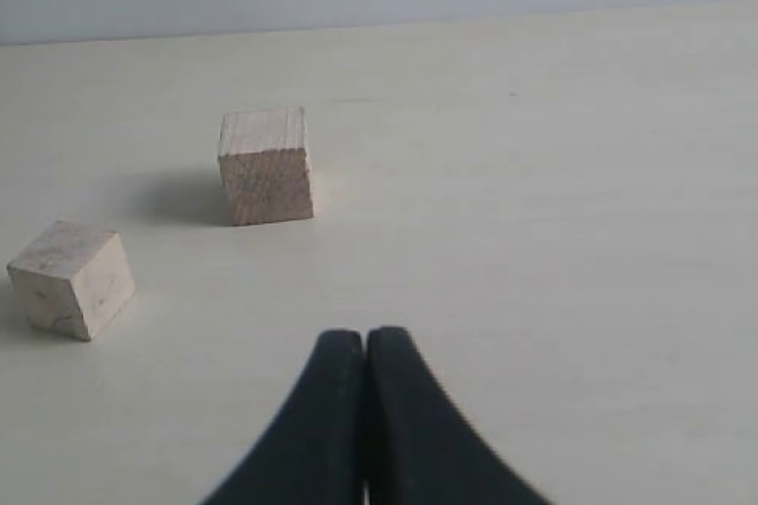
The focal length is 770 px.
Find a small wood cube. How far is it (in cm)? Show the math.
Position in the image: (71, 279)
Edge pixels: (29, 319), (119, 238)
Size in the image = √((119 - 29)² + (319 - 238)²) = 121 px
Actual size ≈ 6.0 cm
Distance from the camera = focal length × actual size / size in the image = 770 × 6.0 / 121 = 38.2 cm
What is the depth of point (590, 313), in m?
0.374
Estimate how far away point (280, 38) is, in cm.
68.2
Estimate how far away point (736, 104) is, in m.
0.524
